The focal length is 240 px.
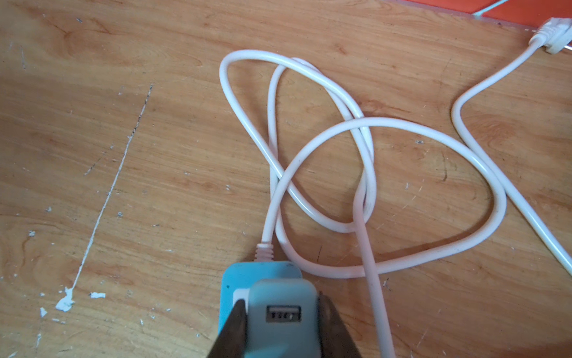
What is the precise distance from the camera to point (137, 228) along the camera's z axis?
0.606ft

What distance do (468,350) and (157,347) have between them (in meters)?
0.205

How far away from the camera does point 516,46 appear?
26.9 cm

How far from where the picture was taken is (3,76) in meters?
0.230

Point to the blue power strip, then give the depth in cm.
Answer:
[237,277], 14.5 cm

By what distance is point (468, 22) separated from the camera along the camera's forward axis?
0.281 metres

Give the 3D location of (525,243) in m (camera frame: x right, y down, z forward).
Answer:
(0.186, 0.046, 0.191)

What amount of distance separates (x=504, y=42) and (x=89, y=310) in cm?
45.3

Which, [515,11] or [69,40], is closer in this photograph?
[69,40]

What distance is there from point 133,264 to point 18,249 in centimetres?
8.6

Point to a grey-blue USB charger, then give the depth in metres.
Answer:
(282, 323), 0.088 metres

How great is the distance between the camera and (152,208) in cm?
19.0

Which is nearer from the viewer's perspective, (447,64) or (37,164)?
(37,164)

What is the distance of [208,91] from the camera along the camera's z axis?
0.232 m

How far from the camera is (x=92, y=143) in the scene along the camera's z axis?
0.208m

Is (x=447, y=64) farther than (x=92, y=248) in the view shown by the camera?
Yes

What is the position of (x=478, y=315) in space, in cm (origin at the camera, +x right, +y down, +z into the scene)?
(13.4, 8.8, 17.2)

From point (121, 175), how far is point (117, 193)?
0.55 inches

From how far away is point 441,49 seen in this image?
26.4 centimetres
